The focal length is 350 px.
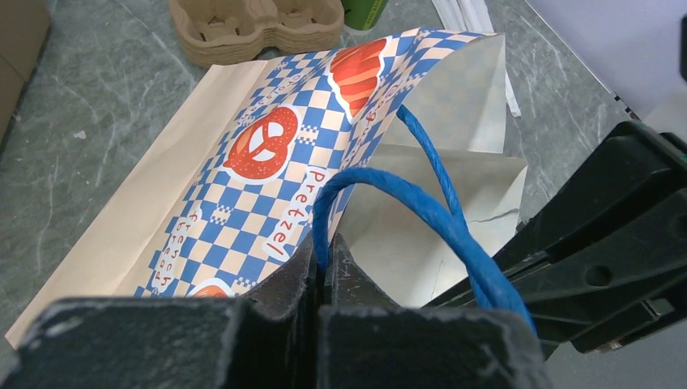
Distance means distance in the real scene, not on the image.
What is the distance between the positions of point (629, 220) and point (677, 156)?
2.8cm

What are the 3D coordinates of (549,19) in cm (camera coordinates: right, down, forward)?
(42.9, -36.6, 71.6)

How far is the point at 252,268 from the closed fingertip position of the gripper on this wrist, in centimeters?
5.8

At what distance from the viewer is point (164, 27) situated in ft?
1.575

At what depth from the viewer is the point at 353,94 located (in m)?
0.194

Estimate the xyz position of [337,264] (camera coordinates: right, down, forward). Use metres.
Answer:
(-0.002, 0.020, 0.102)

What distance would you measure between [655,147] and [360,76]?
13.5cm

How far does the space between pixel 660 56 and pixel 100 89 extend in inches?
34.85

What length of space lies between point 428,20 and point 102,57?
1.636ft

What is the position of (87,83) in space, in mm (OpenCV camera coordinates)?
(-317, -140, 429)

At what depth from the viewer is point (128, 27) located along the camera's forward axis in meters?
0.468

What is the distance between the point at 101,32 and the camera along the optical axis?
0.457 meters

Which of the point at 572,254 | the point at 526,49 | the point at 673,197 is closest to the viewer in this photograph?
the point at 673,197

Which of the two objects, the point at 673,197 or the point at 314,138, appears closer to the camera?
the point at 673,197

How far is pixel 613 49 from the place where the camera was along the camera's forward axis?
2.161 ft

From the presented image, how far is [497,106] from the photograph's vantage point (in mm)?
216

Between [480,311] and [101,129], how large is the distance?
0.495 m

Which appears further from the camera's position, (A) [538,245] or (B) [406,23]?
(B) [406,23]

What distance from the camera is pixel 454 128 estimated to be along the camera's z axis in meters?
0.225

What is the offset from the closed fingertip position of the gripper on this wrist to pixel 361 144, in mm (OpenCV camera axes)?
(15, -42, 18)

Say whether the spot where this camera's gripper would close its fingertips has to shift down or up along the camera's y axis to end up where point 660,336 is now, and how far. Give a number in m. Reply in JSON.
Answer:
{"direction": "down", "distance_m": 0.180}

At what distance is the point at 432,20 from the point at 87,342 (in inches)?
26.69

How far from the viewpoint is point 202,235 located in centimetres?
19.9

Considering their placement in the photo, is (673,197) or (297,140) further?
(297,140)

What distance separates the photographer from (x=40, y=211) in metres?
0.372

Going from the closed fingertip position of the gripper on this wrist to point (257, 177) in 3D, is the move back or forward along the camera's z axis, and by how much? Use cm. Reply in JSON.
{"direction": "forward", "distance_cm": 4.8}

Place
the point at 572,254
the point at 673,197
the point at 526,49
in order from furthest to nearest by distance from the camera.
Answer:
the point at 526,49 → the point at 572,254 → the point at 673,197
